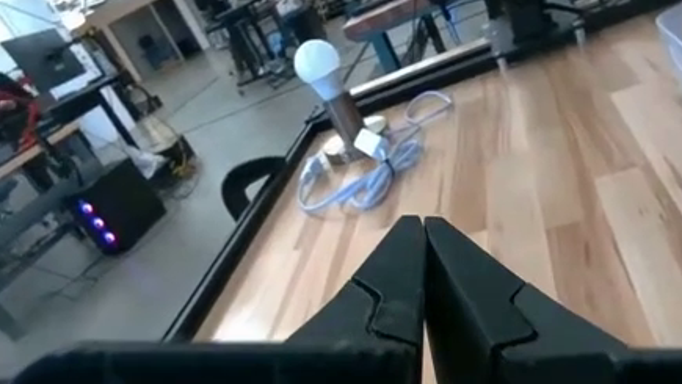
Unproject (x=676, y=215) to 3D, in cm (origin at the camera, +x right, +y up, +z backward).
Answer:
(22.3, -1.6, -32.1)

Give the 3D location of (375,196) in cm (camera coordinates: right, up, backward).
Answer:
(3.7, -0.4, -53.5)

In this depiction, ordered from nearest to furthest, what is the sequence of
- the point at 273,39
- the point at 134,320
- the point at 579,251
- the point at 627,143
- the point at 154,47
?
1. the point at 579,251
2. the point at 627,143
3. the point at 134,320
4. the point at 154,47
5. the point at 273,39

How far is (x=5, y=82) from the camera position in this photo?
367.2 cm

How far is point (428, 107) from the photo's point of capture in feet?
2.30

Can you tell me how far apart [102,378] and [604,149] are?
1.498ft

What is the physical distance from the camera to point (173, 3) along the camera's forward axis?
5.22 m

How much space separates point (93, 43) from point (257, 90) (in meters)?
1.83

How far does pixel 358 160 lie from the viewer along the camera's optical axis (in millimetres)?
656

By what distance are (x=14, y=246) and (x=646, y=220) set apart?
13.175ft

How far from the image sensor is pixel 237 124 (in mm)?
5307

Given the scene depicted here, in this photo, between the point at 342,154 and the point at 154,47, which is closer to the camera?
the point at 342,154

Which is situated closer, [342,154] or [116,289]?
[342,154]

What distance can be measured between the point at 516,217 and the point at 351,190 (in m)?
0.20

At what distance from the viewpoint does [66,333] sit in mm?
2981

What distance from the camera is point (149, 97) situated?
522.3 cm

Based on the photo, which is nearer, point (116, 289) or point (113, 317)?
point (113, 317)

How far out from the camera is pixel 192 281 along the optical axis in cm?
280.2

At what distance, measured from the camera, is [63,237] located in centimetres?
382.3

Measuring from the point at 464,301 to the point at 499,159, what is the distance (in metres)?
0.45

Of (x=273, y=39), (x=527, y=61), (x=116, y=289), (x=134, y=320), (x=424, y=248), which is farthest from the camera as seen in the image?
(x=273, y=39)

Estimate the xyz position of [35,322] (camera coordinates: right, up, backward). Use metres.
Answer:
(-1.885, -0.801, -3.328)

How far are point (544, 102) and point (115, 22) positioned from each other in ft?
17.48
